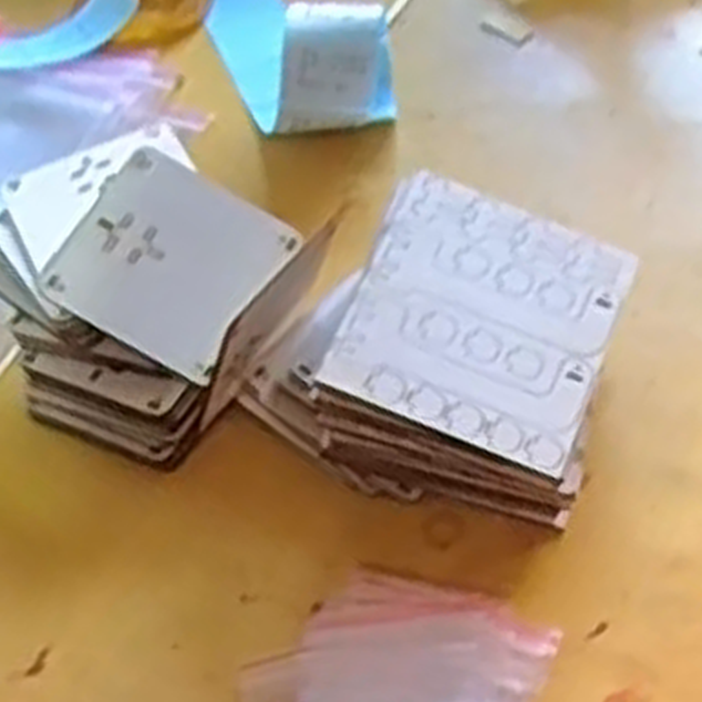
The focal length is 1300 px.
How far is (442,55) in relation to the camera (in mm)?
665

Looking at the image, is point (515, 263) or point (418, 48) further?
point (418, 48)

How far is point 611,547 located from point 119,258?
8.47 inches

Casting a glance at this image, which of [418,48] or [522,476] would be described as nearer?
[522,476]

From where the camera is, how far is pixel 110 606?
48.4cm

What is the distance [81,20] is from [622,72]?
276mm

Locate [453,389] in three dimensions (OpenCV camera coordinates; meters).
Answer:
(0.035, 0.013, 0.449)

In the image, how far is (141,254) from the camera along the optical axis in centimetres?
51.3

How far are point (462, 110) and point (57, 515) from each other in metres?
0.275

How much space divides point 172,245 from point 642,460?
197 mm

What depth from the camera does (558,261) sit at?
48.0 cm

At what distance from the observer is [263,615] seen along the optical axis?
470 millimetres

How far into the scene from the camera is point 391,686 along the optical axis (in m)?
0.434

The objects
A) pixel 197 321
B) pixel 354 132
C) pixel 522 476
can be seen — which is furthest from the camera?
pixel 354 132

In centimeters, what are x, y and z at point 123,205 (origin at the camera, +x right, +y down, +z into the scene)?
(-8.6, -5.4, 51.8)

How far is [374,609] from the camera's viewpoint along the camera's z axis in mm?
456

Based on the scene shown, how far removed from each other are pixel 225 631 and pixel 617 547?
0.476ft

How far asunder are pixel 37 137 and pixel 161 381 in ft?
0.756

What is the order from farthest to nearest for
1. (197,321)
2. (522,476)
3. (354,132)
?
(354,132), (197,321), (522,476)

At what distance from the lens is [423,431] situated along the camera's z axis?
0.449 meters

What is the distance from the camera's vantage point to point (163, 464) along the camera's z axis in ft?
1.690

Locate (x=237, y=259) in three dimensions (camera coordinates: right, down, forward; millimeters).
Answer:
(-43, -34, 516)
